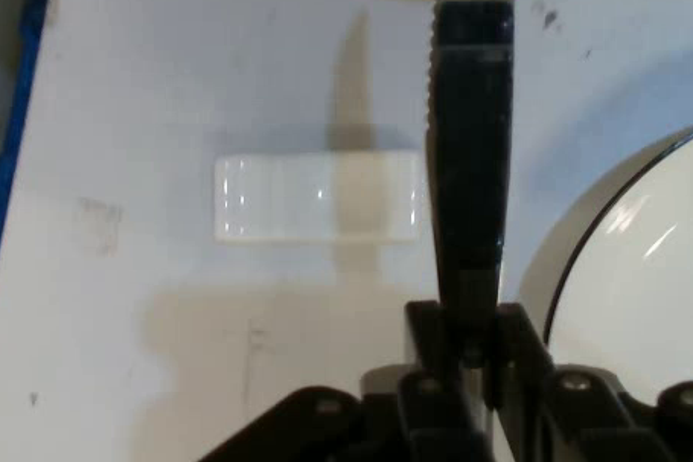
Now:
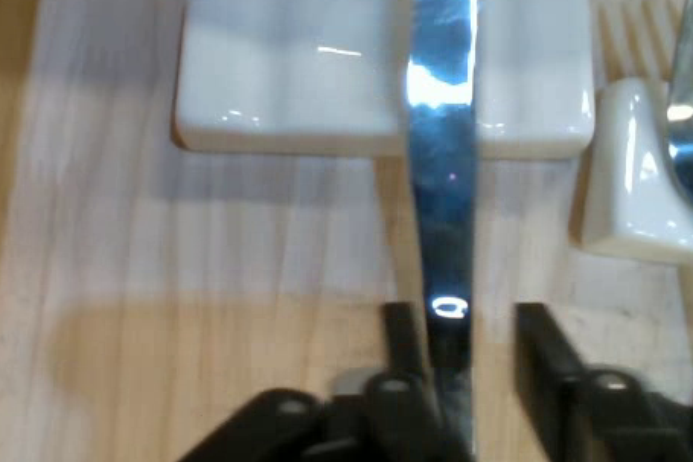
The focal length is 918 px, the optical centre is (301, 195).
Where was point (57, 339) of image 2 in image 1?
out of view
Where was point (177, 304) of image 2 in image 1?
out of view
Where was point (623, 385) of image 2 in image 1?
on the gripper
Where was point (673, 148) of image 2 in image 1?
out of view
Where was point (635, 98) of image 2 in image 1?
out of view
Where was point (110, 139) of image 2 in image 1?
out of view
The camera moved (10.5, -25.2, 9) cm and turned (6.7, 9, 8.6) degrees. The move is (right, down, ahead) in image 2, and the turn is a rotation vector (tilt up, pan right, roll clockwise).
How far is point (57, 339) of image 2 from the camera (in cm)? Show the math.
Match in image 1: out of view, so can't triangulate
Depth by eye ≈ 24.6 cm
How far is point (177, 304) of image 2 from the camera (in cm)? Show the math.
Match in image 1: out of view, so can't triangulate
Depth by eye ≈ 24.6 cm
